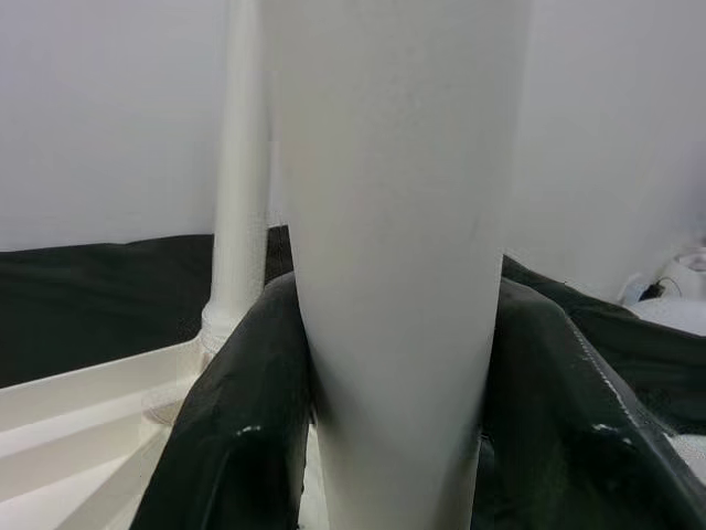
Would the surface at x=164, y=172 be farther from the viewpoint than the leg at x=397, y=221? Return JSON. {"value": true}
